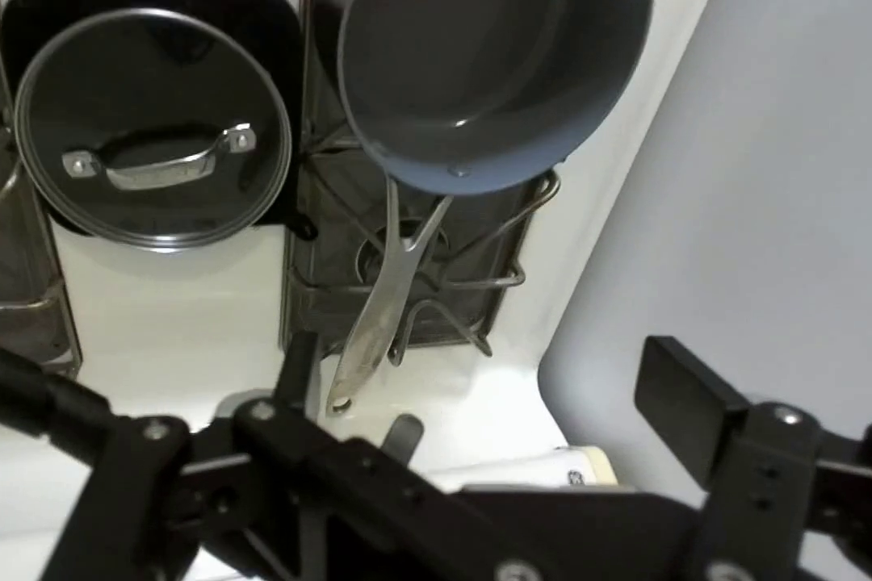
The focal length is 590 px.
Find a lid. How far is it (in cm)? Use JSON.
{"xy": [153, 127], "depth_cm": 38.0}
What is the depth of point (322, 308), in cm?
54.0
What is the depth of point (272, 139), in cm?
40.6
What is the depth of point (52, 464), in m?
0.579
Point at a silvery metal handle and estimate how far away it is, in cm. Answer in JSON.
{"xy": [171, 172], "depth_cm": 36.1}
